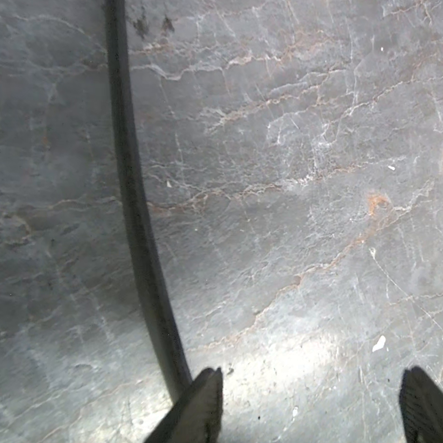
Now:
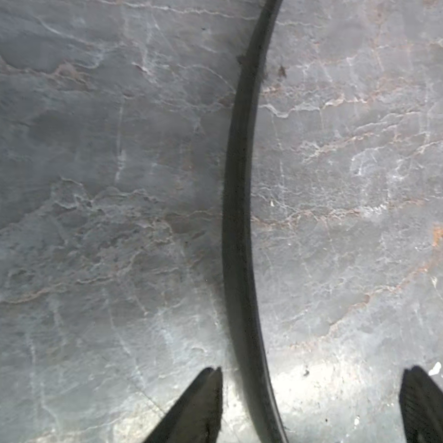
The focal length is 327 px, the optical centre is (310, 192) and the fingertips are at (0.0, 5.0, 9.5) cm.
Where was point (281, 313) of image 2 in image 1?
[191, 309]
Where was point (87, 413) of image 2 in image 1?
out of view
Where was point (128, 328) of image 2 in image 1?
out of view
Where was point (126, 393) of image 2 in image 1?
out of view
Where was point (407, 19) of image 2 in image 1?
out of view
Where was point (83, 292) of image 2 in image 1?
out of view
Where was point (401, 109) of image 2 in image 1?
[323, 67]
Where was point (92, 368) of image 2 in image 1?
out of view
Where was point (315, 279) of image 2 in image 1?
[233, 266]
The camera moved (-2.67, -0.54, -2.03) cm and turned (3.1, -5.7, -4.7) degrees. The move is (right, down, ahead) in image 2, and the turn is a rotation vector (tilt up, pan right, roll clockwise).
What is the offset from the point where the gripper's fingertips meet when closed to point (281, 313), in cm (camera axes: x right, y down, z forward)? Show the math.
Same point in image 1: (191, 309)
Lens distortion: small
With the camera's turn undone = (191, 309) rotated by (-3.1, 5.7, 4.7) degrees = (215, 316)
Shift in x = 215 - 281 = -66 px
Pixels from centre = 215 - 310 = -95 px
Depth = (focal length * move right - pixels from centre * move ahead) / shift = (327 * (-2.67) - (-95) * (-2.03)) / (-66) = (-873.09 - 192.85) / (-66) = -1065.94 / (-66) = 16.2 cm
Right of the camera ≈ -1.5 cm
Down from the camera ≈ 5.6 cm
From the fingertips = (right, down, depth) - fingertips = (-1.5, 5.6, 16.2) - (0.0, 5.0, 9.5) = (-1.5, 0.6, 6.7) cm
If I closed now, would that point be between the fingertips? no
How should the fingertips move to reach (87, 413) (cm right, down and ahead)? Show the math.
Same point in image 1: out of view, so can't triangulate
Estimated depth ≈ 12.8 cm
Right of the camera ≈ -8.7 cm
Down from the camera ≈ 8.1 cm
From the fingertips = (right, down, depth) - fingertips = (-8.7, 8.1, 12.8) - (0.0, 5.0, 9.5) = (-8.7, 3.1, 3.3) cm
If I closed now, would that point be between the fingertips? no
